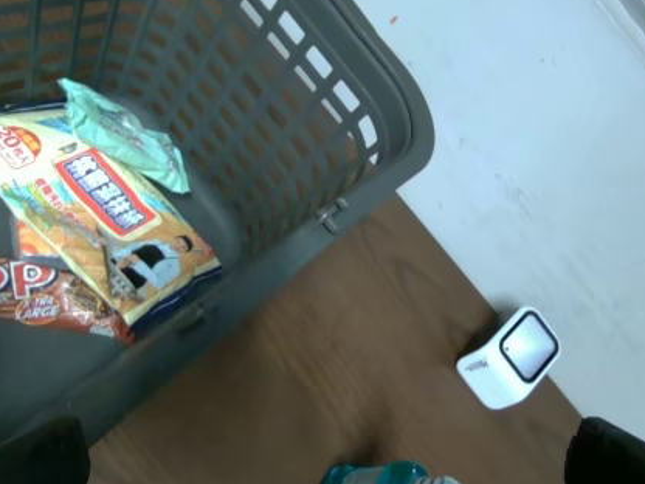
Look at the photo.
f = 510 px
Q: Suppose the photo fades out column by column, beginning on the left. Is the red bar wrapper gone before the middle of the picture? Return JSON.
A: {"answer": "yes"}
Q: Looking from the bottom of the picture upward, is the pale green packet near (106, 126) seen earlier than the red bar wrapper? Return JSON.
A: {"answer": "no"}
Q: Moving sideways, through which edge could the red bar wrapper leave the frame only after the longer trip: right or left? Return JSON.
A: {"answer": "right"}
